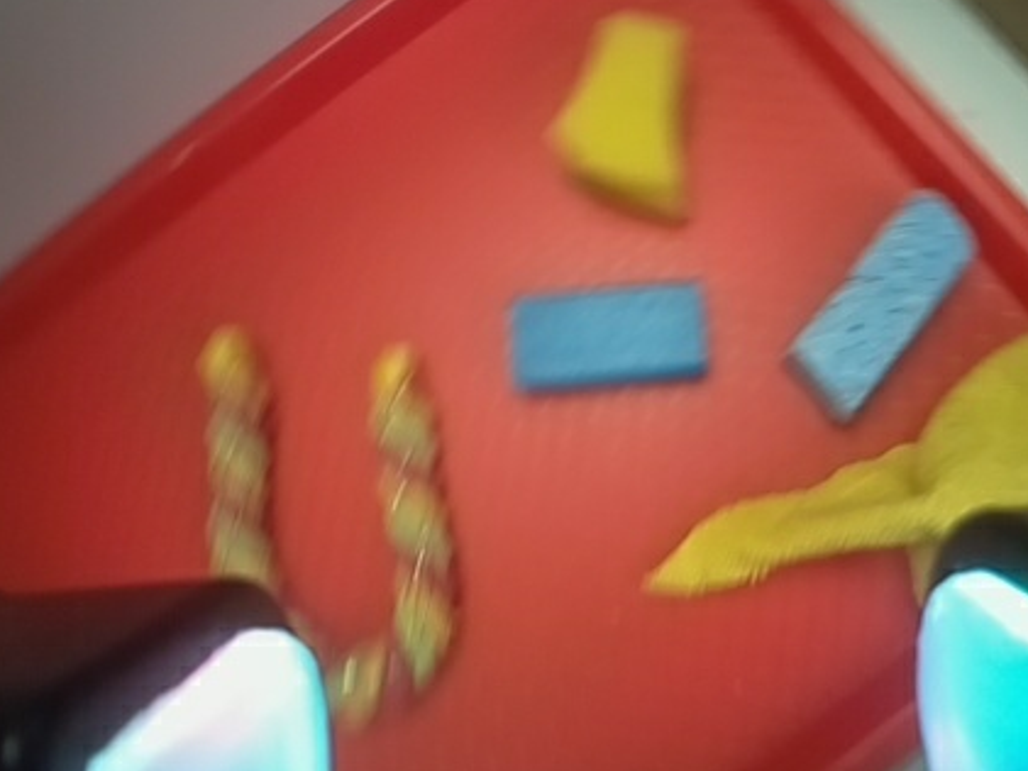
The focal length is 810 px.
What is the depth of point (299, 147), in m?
0.312
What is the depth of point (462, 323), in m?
0.289
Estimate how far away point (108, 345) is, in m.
0.301
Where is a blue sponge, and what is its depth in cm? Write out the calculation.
Pixel: (880, 306)
Edge pixels: (816, 390), (955, 212)
Size in pixels = √((955 - 816)² + (390 - 212)²) = 226 px
Real size ≈ 7.7 cm
Distance = focal length · real size / size in pixels = 810 · 7.7 / 226 = 27.6 cm
